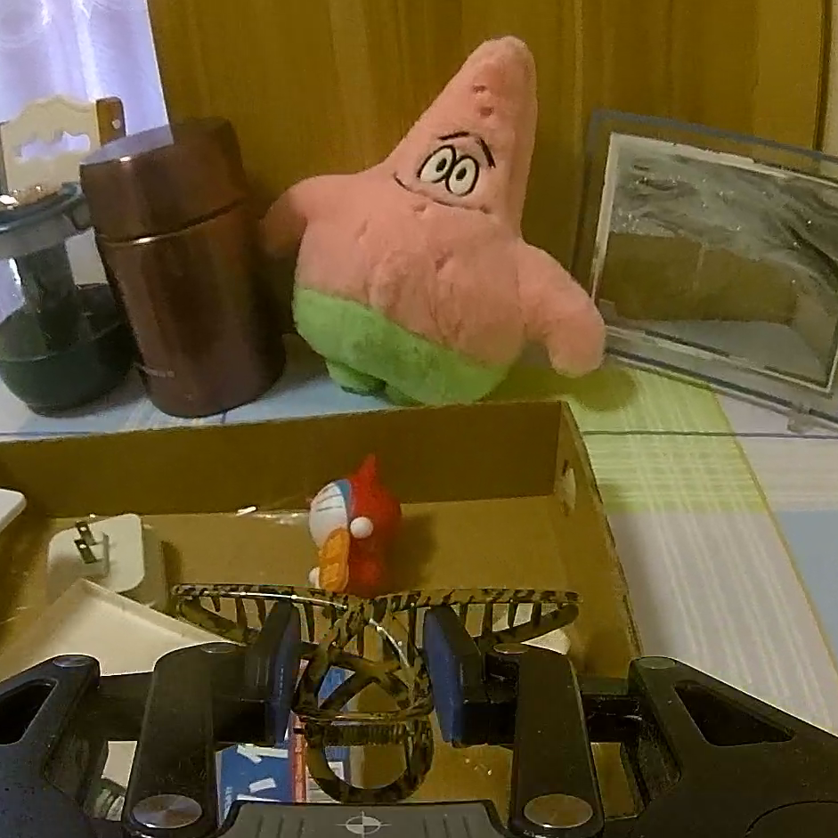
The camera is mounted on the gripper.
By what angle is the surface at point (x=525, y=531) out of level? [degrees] 2°
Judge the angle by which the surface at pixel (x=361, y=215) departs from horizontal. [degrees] 35°
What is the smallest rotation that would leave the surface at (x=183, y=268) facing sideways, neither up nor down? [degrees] 0°
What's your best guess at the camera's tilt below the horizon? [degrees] 36°
